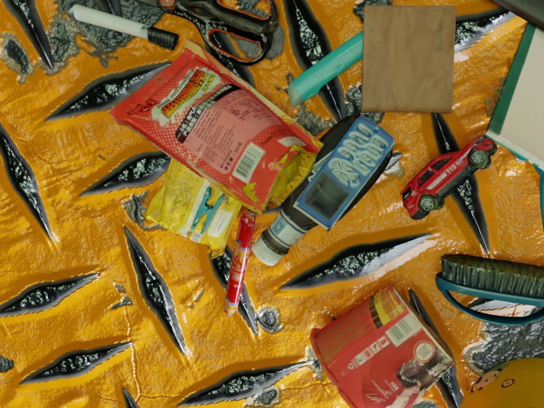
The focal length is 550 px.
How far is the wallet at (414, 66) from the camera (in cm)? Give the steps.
Edge pixels: (408, 5), (408, 112)
True span ≈ 11.6 cm
Span in pixels = 112 - 5 = 107 px
Depth = focal length × true span / span in pixels = 550 × 11.6 / 107 = 59.6 cm
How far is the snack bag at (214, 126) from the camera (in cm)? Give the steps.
Edge pixels: (151, 79), (293, 189)
True span ≈ 19.3 cm
Span in pixels = √((293 - 151)² + (189 - 79)²) = 180 px
Depth = focal length × true span / span in pixels = 550 × 19.3 / 180 = 59.0 cm
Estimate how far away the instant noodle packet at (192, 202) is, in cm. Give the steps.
Edge pixels: (159, 188), (231, 230)
True span ≈ 9.8 cm
Span in pixels = √((231 - 159)² + (230 - 188)²) = 83 px
Depth = focal length × true span / span in pixels = 550 × 9.8 / 83 = 64.9 cm
